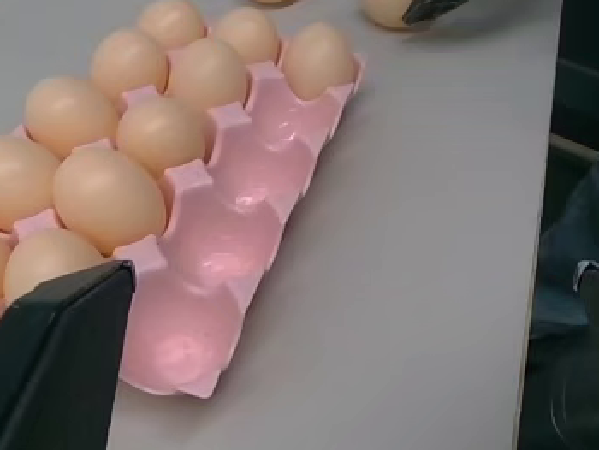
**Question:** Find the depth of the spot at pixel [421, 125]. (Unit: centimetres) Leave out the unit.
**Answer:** 37.4

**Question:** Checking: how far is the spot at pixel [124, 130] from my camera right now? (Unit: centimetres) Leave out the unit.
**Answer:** 28.4

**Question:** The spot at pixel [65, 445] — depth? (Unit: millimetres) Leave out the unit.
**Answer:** 73

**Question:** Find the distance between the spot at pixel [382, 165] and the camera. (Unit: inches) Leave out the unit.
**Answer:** 13.8

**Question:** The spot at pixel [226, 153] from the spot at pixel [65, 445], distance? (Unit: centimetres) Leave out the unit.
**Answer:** 24.0

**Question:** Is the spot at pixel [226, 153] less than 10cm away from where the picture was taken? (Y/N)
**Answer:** N

